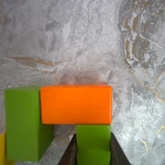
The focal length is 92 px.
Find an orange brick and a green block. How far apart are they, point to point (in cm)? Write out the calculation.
Orange brick: pixel (76, 104), depth ~ 7.5 cm
Green block: pixel (93, 143), depth ~ 7.7 cm
Difference across the image ~ 3.4 cm
Depth difference = 7.7 - 7.5 = 0.2 cm
Distance = sqrt(difference across the image**2 + depth difference**2) = sqrt(3.4**2 + 0.2**2) = 3.4 cm
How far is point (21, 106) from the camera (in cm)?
7.5
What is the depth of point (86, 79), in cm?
10.1
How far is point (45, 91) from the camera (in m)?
0.075
